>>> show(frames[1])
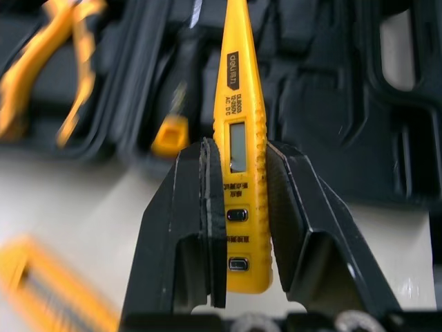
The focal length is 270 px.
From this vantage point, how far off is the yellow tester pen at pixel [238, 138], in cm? 9 cm
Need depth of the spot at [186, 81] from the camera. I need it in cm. 16 cm
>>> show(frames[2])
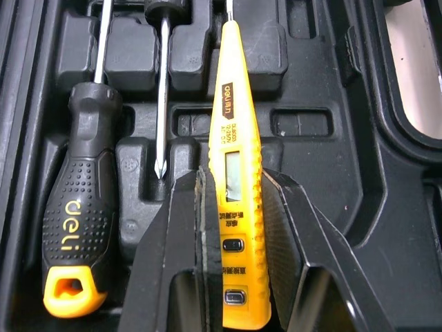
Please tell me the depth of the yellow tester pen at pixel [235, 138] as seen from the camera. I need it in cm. 10 cm
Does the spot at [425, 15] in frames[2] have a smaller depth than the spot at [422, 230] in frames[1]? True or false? True
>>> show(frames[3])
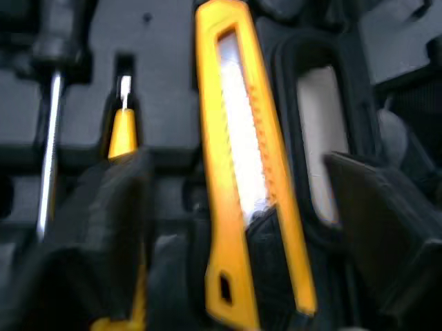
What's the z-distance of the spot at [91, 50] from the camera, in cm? 11 cm
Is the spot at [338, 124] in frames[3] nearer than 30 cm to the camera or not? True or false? True
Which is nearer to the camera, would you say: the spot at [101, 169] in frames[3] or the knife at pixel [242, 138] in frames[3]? The spot at [101, 169] in frames[3]
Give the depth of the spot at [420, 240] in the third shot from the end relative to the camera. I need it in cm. 16 cm
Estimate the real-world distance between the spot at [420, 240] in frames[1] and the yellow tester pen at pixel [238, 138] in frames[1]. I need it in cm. 15 cm
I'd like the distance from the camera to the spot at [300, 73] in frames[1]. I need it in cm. 17 cm
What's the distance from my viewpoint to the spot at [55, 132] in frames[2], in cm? 11 cm
